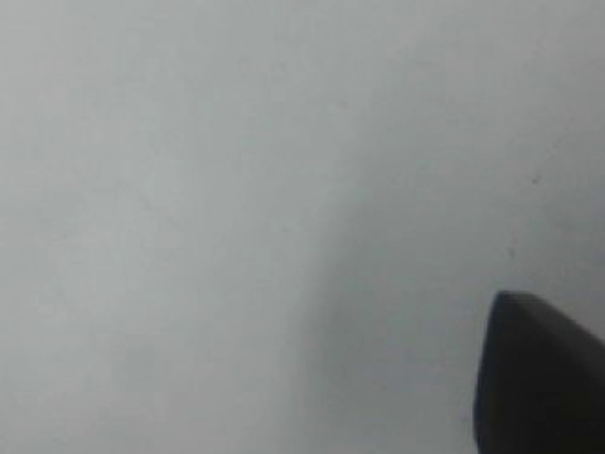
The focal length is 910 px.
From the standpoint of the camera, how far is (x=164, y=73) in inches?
11.17

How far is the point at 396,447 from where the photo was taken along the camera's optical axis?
0.908 feet

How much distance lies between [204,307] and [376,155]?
0.070 metres

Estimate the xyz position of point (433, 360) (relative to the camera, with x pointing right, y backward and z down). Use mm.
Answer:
(37, -277, 38)

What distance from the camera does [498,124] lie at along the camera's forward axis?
277 mm

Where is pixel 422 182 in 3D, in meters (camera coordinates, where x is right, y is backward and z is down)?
(0.036, -0.278, -0.014)

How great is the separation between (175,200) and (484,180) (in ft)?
0.307

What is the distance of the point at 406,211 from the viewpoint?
0.912ft

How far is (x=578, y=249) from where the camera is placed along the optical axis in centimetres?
27.5

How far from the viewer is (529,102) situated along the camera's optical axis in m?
0.276

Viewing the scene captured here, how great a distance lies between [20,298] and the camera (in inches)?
11.20

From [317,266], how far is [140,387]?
0.215 ft

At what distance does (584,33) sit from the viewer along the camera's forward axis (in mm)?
276

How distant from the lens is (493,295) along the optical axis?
0.276m

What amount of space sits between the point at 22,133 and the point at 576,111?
171mm

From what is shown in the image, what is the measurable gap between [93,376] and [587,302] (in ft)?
0.484

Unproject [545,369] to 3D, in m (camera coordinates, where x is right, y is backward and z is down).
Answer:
(0.026, -0.105, 0.015)

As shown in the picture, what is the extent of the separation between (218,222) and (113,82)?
0.057 meters
